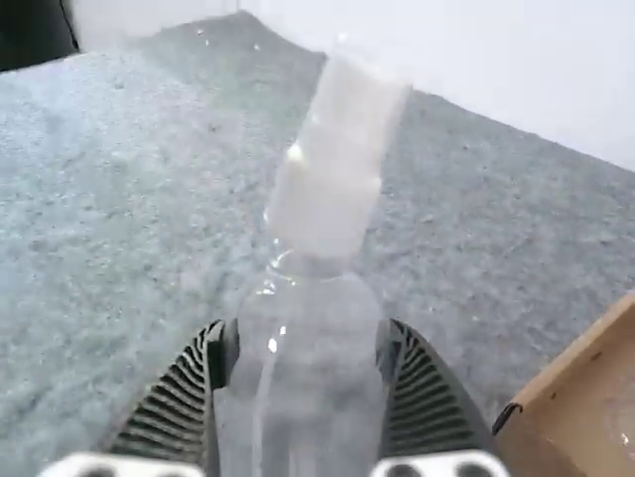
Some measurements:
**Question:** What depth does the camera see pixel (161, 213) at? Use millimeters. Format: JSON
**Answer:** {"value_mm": 362}

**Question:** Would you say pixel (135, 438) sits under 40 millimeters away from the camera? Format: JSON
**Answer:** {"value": false}

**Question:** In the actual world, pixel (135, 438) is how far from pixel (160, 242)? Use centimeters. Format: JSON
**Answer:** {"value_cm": 27.1}

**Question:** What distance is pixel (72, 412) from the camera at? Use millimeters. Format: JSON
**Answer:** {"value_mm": 240}

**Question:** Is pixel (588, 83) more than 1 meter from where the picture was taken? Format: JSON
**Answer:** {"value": false}

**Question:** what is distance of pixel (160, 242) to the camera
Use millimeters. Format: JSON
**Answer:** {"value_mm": 337}

